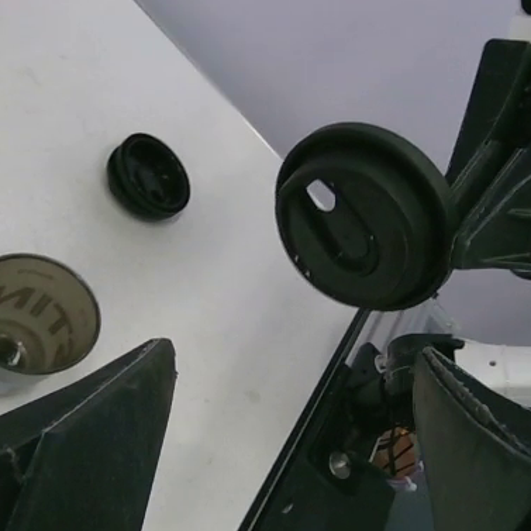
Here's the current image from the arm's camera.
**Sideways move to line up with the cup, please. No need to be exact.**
Around 22cm to the left.

